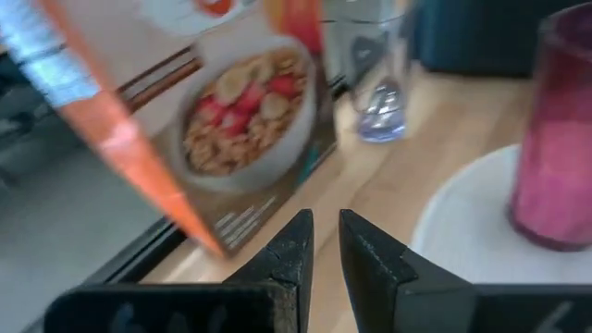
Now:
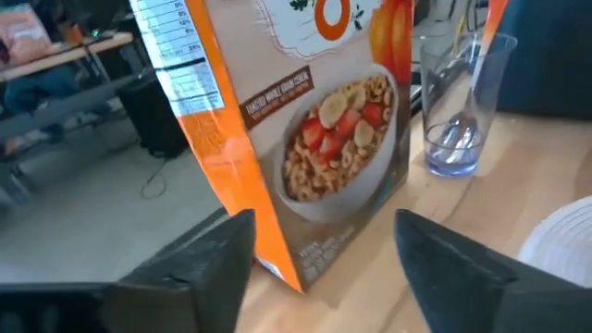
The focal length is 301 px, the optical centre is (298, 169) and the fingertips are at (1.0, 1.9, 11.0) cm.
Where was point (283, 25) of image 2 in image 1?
[156, 6]
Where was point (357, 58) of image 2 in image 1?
[254, 32]
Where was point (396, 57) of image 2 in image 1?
[303, 27]
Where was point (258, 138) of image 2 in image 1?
[145, 121]
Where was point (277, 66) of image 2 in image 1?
[157, 46]
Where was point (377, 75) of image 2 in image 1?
[282, 47]
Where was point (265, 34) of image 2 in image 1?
[136, 16]
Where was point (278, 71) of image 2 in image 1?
[161, 52]
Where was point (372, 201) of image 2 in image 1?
[295, 170]
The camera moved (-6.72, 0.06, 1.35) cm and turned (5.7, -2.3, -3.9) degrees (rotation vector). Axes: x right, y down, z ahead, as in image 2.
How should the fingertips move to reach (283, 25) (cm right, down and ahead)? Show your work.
Match in image 1: (156, 6)
Lens distortion: small
Corrected for the turn = (156, 6) rotated by (-5.7, 2.3, 3.9) degrees = (186, 37)
Disparity in x = 186 - 283 = -97 px
Pixels from centre = 186 - 298 = -112 px
Depth = (focal length × move right - pixels from centre × move ahead) / disparity = (301 × (-6.72) - (-112) × 1.35) / (-97) = (-2022.72 - (-151.2)) / (-97) = -1871.52 / (-97) = 19.3 cm
Right of the camera = (x - centre x) × depth / focal length = (283 - 298) × 19.3 / 301 = -1.0 cm
Down from the camera = (y - centre y) × depth / focal length = (25 - 169) × 19.3 / 301 = -9.2 cm
From the fingertips = (right, down, depth) - fingertips = (-1.0, -9.2, 19.3) - (1.0, 1.9, 11.0) = (-2.0, -11.1, 8.3) cm
Is that point where the fingertips would close? no
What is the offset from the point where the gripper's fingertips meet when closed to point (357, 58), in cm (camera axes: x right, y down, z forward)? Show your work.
Match in image 1: (254, 32)
Lens distortion: small
Corrected for the turn = (254, 32) rotated by (-5.7, 2.3, 3.9) degrees = (276, 65)
Disparity in x = 276 - 357 = -81 px
Pixels from centre = 276 - 298 = -22 px
Depth = (focal length × move right - pixels from centre × move ahead) / disparity = (301 × (-6.72) - (-22) × 1.35) / (-81) = (-2022.72 - (-29.7)) / (-81) = -1993.02 / (-81) = 24.6 cm
Right of the camera = (x - centre x) × depth / focal length = (357 - 298) × 24.6 / 301 = 4.8 cm
Down from the camera = (y - centre y) × depth / focal length = (58 - 169) × 24.6 / 301 = -9.1 cm
From the fingertips = (right, down, depth) - fingertips = (4.8, -9.1, 24.6) - (1.0, 1.9, 11.0) = (3.8, -11.0, 13.6) cm
Is that point where the fingertips would close? no
